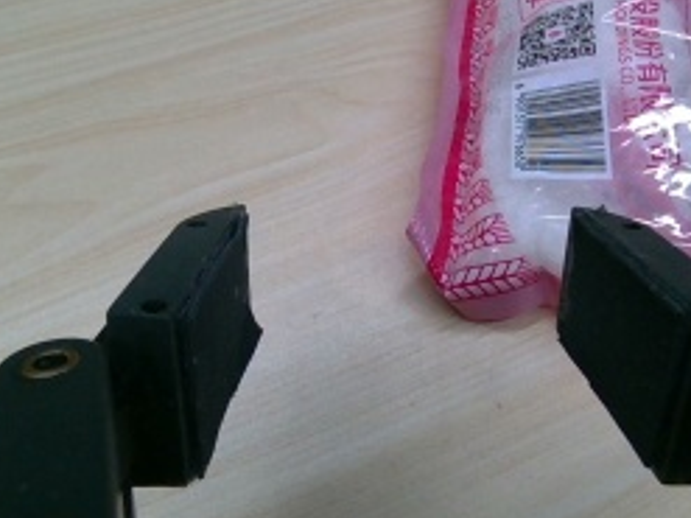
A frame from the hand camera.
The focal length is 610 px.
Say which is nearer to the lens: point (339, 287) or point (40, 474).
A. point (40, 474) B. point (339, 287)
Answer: A
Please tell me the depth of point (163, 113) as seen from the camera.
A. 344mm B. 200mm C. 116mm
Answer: B
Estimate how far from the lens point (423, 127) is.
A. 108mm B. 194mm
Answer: B
